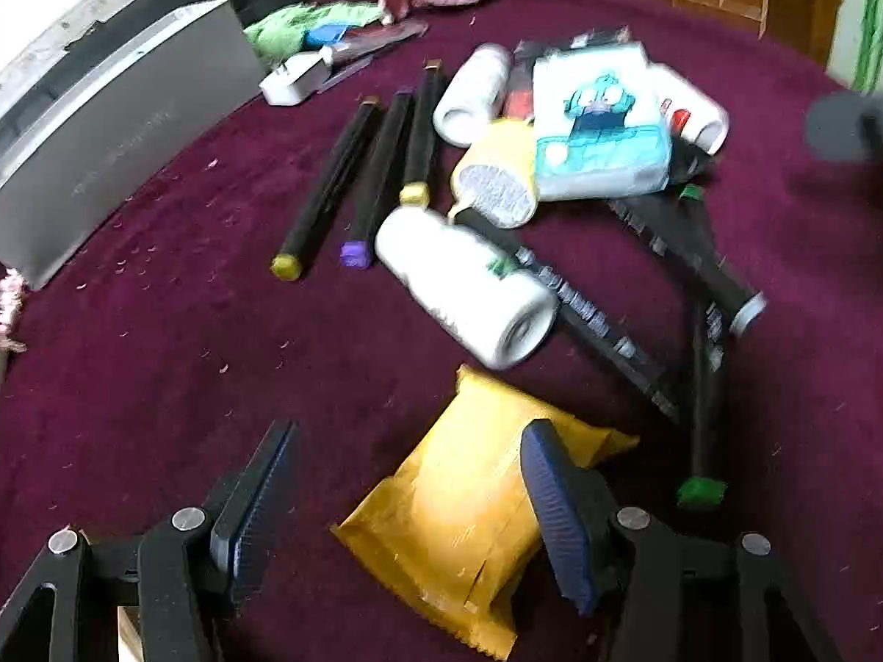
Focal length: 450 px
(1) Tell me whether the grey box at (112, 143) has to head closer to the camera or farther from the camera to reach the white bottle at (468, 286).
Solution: Closer
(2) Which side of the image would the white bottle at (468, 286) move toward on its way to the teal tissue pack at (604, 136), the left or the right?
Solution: Right
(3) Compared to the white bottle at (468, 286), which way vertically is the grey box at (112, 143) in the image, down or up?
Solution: Up
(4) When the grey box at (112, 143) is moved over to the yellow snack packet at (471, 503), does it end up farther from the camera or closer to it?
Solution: Closer
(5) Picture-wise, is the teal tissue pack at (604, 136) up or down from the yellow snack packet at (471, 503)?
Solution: Up
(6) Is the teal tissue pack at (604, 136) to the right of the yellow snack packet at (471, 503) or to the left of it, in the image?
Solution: Right
